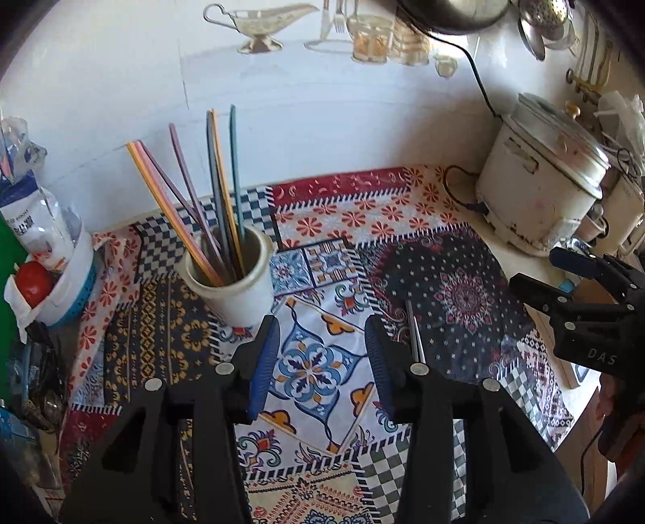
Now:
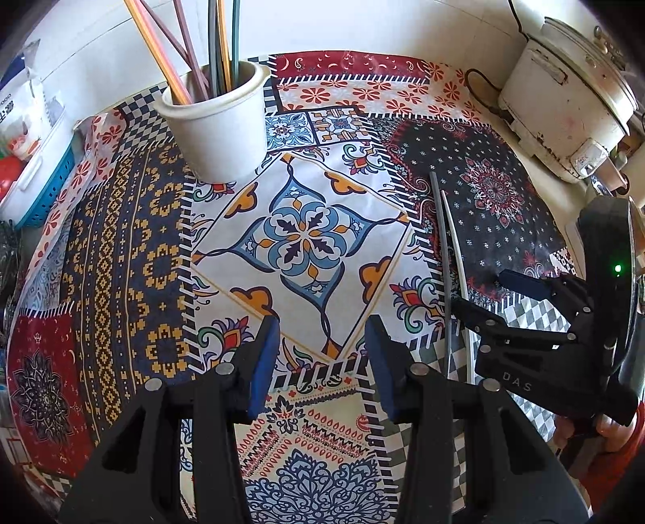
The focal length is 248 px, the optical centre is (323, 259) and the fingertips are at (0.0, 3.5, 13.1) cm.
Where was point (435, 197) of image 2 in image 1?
[410, 324]
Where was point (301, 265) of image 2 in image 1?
[308, 393]
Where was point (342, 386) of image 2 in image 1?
[341, 469]
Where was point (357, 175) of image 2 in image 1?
[347, 316]
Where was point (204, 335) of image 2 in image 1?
[243, 441]
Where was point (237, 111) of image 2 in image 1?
[251, 288]
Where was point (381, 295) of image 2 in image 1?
[367, 410]
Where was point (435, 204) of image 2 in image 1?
[410, 330]
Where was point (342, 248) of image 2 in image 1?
[337, 379]
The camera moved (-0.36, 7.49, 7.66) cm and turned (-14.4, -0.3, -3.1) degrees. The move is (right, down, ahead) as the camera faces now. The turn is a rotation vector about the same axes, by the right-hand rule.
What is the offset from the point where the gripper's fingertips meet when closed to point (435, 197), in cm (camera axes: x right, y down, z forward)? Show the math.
Same point in image 1: (410, 324)
Lens distortion: too large to triangulate
Depth ≈ 22.1 cm
Right of the camera ≈ 11.0 cm
Down from the camera ≈ -6.1 cm
Offset = (right, down, depth) - fingertips = (11.0, -6.1, 22.1) - (0.0, 3.5, 13.1) = (11.0, -9.6, 9.0) cm
Would closing now pinch that exact spot? no
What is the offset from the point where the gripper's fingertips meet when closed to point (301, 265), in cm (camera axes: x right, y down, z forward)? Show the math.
Same point in image 1: (308, 393)
Lens distortion: too large to triangulate
Depth ≈ 18.9 cm
Right of the camera = (x - centre x) · depth / focal length = (301 - 323) · 18.9 / 248 = -1.7 cm
Down from the camera = (y - centre y) · depth / focal length = (265 - 259) · 18.9 / 248 = 0.5 cm
Offset = (right, down, depth) - fingertips = (-1.7, 0.5, 18.9) - (0.0, 3.5, 13.1) = (-1.7, -3.0, 5.8) cm
Would closing now pinch that exact spot? no
